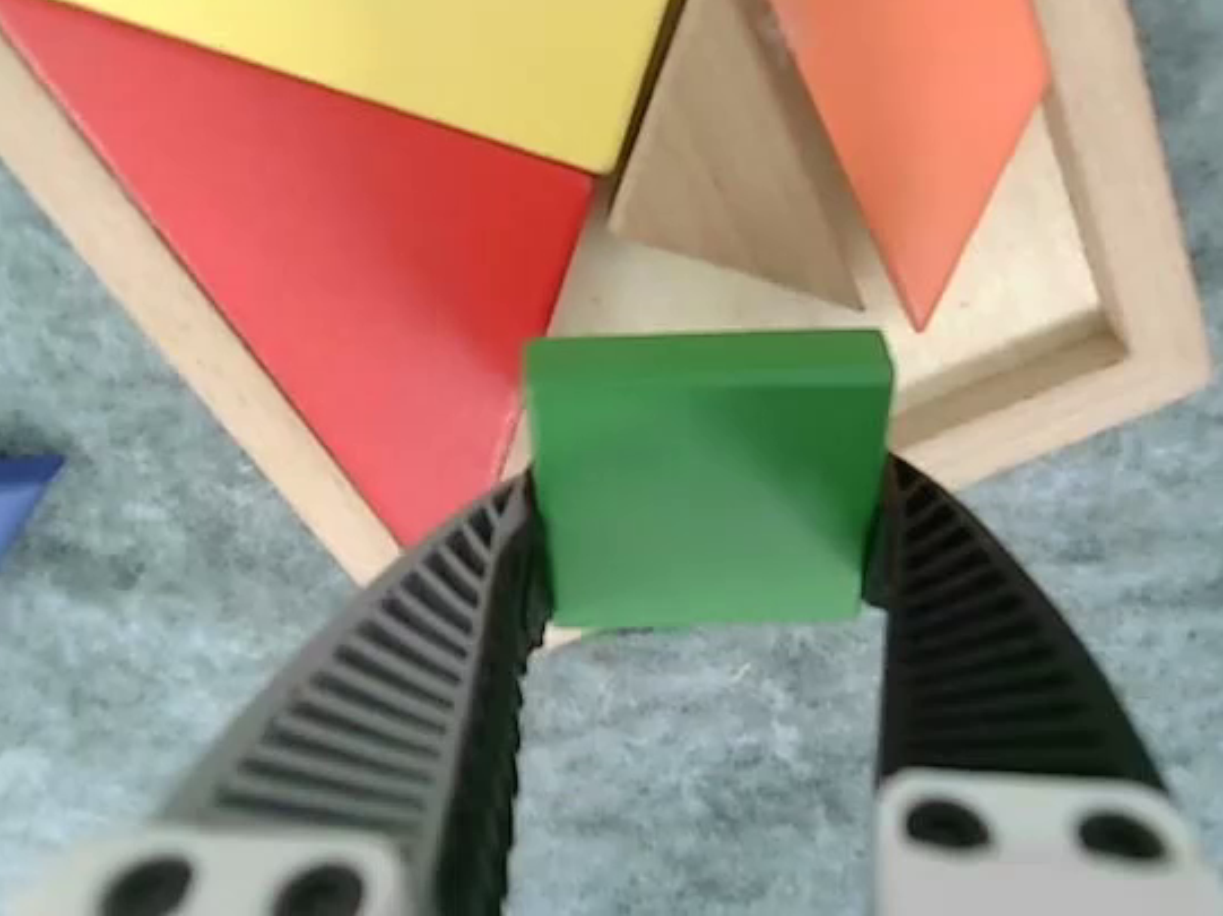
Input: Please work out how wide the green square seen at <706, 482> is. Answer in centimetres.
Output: Probably around 4 cm.
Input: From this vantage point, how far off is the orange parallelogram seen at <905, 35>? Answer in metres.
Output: Somewhere near 0.11 m.
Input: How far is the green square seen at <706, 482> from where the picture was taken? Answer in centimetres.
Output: Estimated at 11 cm.
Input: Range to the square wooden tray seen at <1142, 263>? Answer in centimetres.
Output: 13 cm.
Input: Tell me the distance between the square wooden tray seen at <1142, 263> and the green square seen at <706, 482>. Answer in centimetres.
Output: They're about 6 cm apart.
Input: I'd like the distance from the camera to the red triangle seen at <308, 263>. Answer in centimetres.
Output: About 12 cm.
